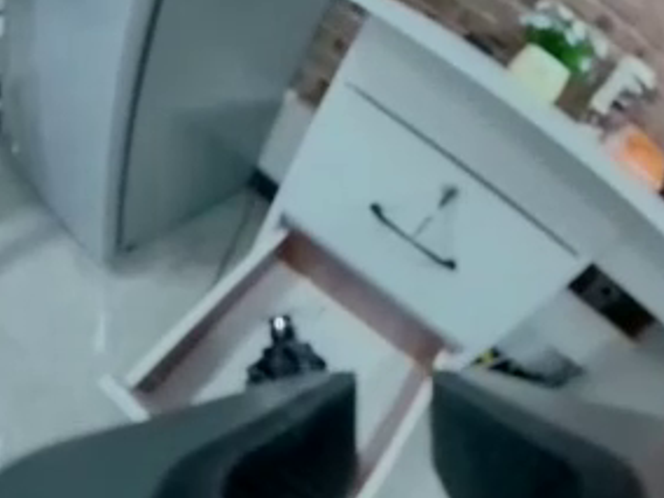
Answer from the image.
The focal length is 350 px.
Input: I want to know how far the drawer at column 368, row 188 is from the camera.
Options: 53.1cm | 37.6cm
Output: 37.6cm
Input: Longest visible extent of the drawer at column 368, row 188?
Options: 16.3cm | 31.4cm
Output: 31.4cm
